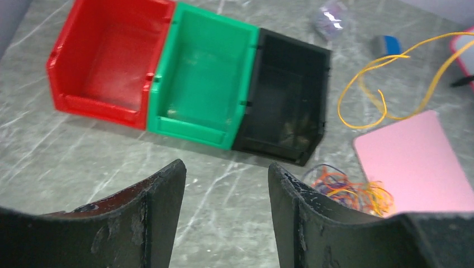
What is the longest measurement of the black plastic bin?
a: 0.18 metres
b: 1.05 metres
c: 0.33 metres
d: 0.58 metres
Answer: a
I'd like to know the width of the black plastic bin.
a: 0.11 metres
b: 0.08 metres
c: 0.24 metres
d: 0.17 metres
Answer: a
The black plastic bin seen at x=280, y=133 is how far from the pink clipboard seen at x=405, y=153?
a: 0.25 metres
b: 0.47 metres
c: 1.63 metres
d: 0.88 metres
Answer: a
